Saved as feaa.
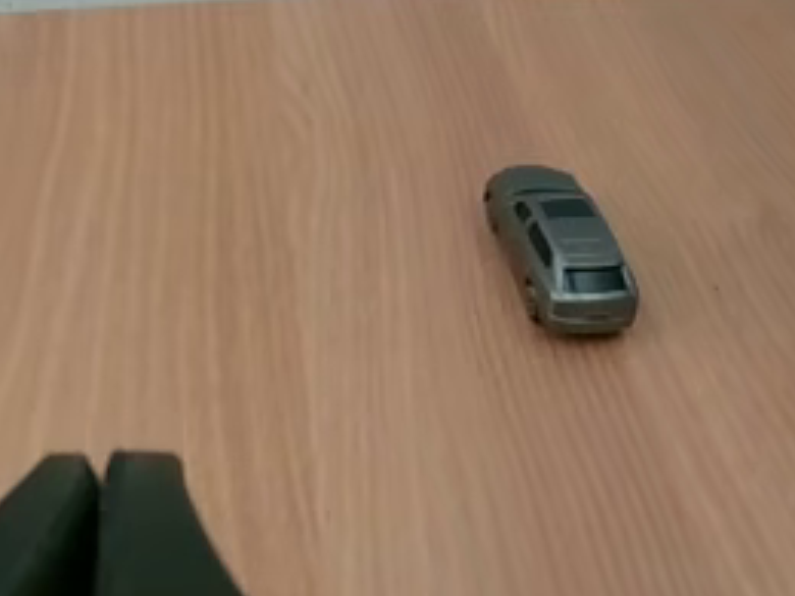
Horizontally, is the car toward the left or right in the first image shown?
right

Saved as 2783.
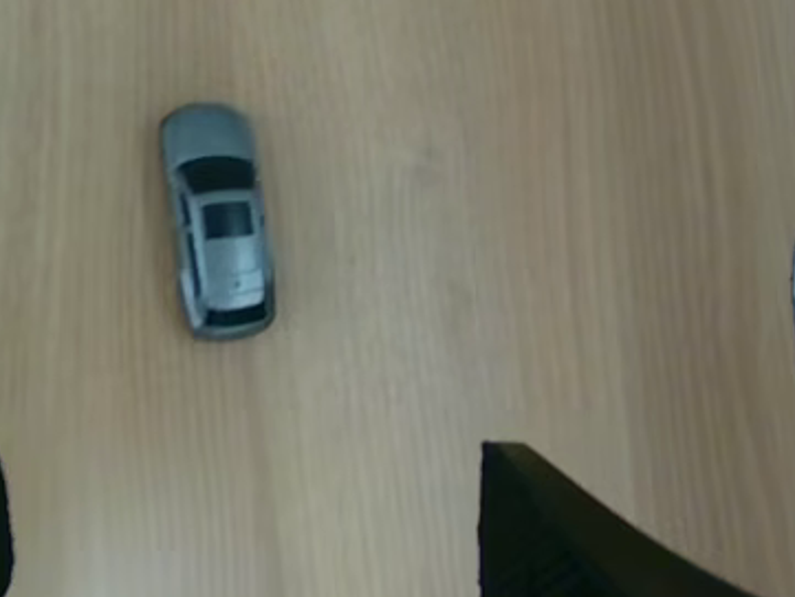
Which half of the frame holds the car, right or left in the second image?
left

